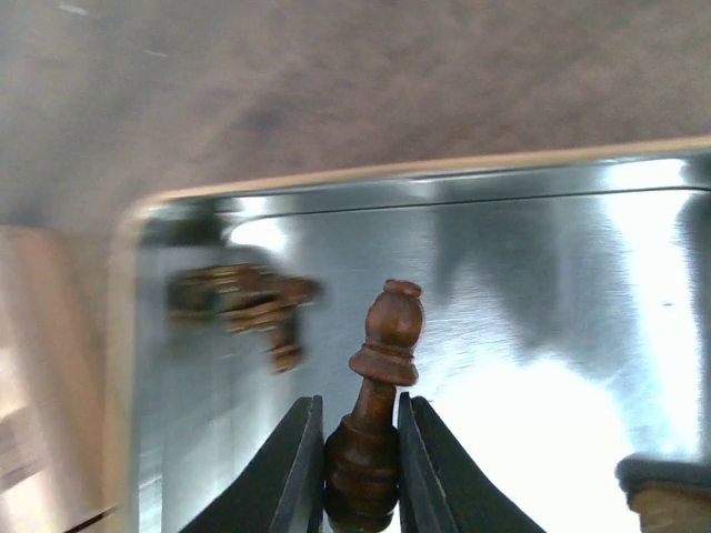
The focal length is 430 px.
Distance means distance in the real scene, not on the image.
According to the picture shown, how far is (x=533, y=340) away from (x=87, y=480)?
187 mm

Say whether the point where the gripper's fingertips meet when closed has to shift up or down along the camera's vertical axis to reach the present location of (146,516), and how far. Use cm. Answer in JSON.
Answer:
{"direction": "down", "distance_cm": 4.5}

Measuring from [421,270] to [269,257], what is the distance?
0.062 metres

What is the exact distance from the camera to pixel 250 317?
0.532 ft

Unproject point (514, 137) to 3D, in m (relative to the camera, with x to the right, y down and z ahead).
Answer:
(0.056, -0.045, 0.151)

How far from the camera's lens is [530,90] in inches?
5.88

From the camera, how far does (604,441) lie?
0.443 ft

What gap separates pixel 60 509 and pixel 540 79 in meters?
0.252

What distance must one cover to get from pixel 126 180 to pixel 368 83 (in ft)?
0.418

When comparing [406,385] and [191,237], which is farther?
[191,237]

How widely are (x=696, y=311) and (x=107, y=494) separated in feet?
0.753

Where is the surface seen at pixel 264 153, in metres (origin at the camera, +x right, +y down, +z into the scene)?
(-0.038, -0.048, 0.184)

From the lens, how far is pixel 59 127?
0.229 m

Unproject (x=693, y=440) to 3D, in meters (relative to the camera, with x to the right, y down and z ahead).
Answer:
(0.101, 0.051, 0.127)

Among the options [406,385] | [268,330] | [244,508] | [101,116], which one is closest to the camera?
[244,508]

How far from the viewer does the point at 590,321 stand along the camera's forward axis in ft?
0.452

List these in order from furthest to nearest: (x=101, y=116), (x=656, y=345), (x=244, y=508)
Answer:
(x=101, y=116) > (x=656, y=345) > (x=244, y=508)

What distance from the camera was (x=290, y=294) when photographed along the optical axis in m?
0.160

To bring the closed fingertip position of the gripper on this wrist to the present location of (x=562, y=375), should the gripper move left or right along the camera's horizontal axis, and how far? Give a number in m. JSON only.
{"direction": "right", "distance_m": 0.067}

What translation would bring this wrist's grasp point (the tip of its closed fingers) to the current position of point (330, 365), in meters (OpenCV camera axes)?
(-0.010, 0.004, 0.071)

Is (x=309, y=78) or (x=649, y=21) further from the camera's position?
(x=309, y=78)

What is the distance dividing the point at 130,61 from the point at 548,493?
25.9 cm

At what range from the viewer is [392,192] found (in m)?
0.147

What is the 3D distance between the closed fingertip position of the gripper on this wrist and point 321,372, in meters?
0.074

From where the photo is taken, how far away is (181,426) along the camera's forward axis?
152mm

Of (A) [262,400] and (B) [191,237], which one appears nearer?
(B) [191,237]

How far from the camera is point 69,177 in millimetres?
224
